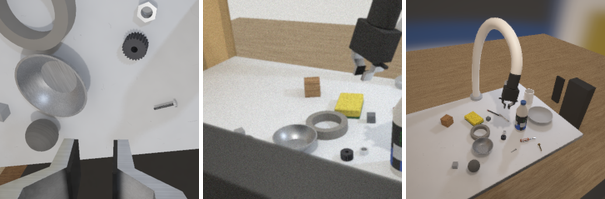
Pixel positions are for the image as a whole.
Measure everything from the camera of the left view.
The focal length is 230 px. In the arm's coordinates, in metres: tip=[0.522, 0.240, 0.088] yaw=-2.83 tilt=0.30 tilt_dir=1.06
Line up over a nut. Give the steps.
Nut: at (145, 16)
Going straight down, the gripper lands at: (147, 21)
Offset right in the picture ≈ -0.003 m
Offset up in the picture ≈ 0.003 m
Picture right, in the arm's axes = (cos(yaw), sin(yaw)) = (cos(-2.83), sin(-2.83)) = (-0.952, -0.307)
Picture up, in the arm's axes = (-sin(yaw), cos(yaw)) = (0.307, -0.952)
Move = offset right * picture right + offset up * picture up = -0.003 * (-0.952, -0.307) + 0.003 * (0.307, -0.952) = (0.004, -0.002) m
Goal = tip + move = (0.522, 0.240) + (0.004, -0.002) = (0.526, 0.238) m
Distance to move = sqrt(0.004^2 + (-0.002)^2) = 0.004 m
Lined up already (within 0.02 m)? 0.004 < 0.02, so yes
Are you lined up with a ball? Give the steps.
Ball: at (41, 134)
Going straight down, the gripper lands at: (147, 21)
Offset right in the picture ≈ -0.146 m
Offset up in the picture ≈ -0.188 m
Picture right, in the arm's axes = (cos(yaw), sin(yaw)) = (cos(-2.83), sin(-2.83)) = (-0.952, -0.307)
Picture up, in the arm's axes = (-sin(yaw), cos(yaw)) = (0.307, -0.952)
Move = offset right * picture right + offset up * picture up = -0.146 * (-0.952, -0.307) + (-0.188) * (0.307, -0.952) = (0.081, 0.224) m
Goal = tip + move = (0.522, 0.240) + (0.081, 0.224) = (0.603, 0.464) m
Distance to move = sqrt(0.081^2 + 0.224^2) = 0.238 m
Lined up (within 0.02 m)? 0.238 >= 0.02, so no
